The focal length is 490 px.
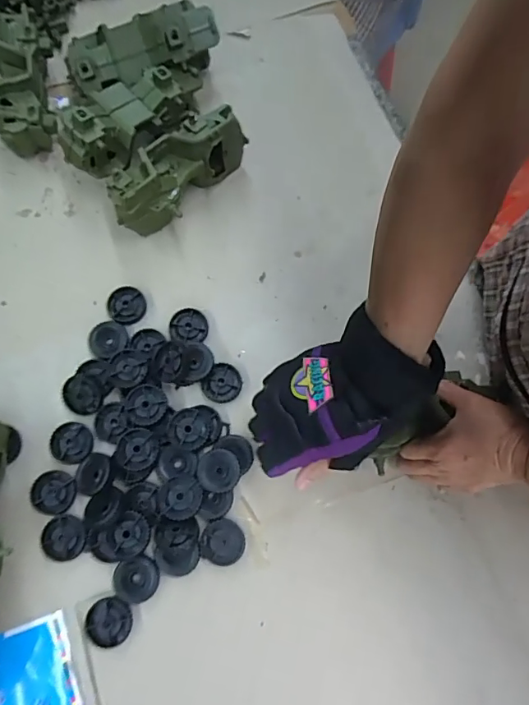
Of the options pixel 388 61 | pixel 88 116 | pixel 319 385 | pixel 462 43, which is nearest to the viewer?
pixel 462 43

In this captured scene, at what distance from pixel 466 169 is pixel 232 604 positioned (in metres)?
0.433

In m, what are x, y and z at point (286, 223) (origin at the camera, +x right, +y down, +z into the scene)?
(0.027, -0.159, 0.615)

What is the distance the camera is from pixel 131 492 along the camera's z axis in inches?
20.02

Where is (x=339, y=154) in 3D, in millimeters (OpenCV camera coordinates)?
(97, -257, 646)

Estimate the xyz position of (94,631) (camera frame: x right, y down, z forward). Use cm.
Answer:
(-16.2, 26.7, 46.9)

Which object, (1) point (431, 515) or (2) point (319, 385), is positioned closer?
(2) point (319, 385)

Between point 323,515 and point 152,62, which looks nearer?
point 323,515

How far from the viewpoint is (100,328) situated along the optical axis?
1.825ft

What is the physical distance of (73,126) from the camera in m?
0.549

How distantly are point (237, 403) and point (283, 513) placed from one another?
12.5 cm

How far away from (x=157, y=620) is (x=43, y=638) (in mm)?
113

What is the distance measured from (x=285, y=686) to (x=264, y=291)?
40.9cm

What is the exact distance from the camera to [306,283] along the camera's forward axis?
593 mm

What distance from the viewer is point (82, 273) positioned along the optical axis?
597 mm

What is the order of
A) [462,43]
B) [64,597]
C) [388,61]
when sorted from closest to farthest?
[462,43]
[64,597]
[388,61]

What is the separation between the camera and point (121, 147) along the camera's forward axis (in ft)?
1.913

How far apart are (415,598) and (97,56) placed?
28.21 inches

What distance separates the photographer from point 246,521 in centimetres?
50.6

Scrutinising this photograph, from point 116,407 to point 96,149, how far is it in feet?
0.961

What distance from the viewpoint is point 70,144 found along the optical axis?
57.0cm

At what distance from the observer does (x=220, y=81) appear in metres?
0.677
